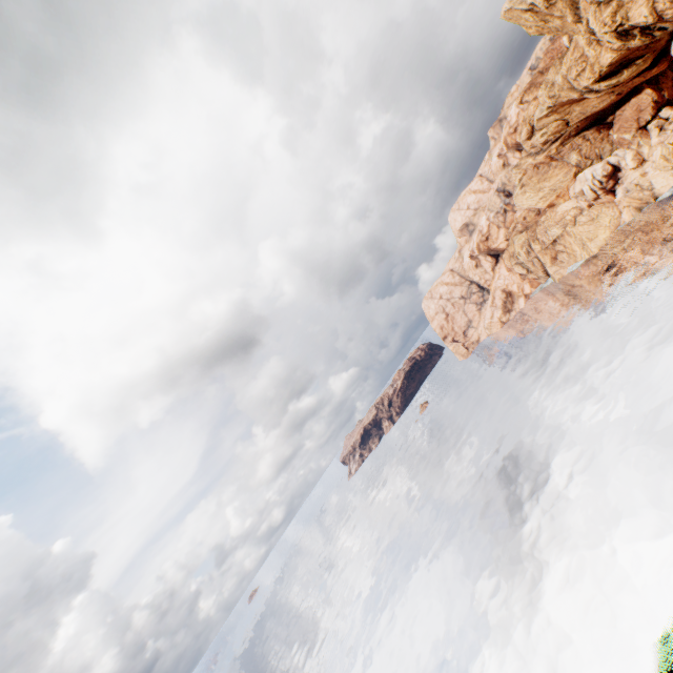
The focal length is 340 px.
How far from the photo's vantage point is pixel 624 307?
5638 cm

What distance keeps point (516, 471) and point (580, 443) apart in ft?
40.7

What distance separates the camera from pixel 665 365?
40531 mm

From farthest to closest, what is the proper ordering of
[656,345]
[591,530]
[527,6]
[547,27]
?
1. [547,27]
2. [527,6]
3. [656,345]
4. [591,530]

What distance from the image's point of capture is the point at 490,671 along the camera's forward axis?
35.6 metres

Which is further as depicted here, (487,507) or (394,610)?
(394,610)

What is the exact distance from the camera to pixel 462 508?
205ft

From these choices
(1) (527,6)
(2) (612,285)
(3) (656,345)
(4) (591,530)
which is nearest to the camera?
(4) (591,530)

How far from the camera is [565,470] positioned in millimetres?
44500

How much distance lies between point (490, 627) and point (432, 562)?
71.0 feet

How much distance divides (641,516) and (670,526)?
281 cm

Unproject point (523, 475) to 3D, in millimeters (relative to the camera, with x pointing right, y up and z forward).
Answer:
(28861, -21544, 52031)

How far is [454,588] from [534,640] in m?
18.0

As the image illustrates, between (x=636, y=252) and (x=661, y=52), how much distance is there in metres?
35.6

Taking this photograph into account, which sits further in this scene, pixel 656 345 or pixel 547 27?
pixel 547 27

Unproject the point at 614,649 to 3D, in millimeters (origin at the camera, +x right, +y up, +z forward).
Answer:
(22149, -24913, 26797)

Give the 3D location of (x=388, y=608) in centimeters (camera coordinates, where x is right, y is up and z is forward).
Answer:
(985, -5145, 6369)

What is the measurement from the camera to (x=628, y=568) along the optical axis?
29.7m

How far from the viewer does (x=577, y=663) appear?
28.6m

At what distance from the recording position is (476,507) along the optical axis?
191 ft

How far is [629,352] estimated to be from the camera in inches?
1882

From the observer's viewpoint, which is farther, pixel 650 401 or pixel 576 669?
pixel 650 401

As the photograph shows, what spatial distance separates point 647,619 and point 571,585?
8.03 metres
